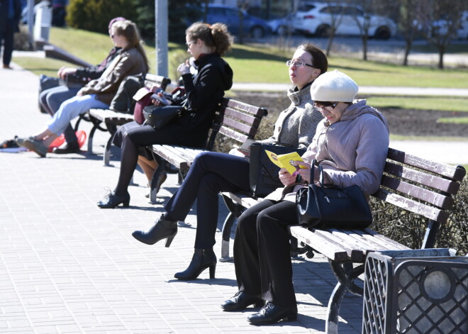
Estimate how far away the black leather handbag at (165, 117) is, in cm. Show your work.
Endpoints: (143, 112), (183, 110)
True span ≈ 34.1 cm
Span in pixels = √((183 − 143)² + (112 − 110)²) = 40 px
Focal length ≈ 1710 px
Depth = focal length × true span ÷ span in pixels = 1710 × 34.1 ÷ 40 = 1457.8 cm
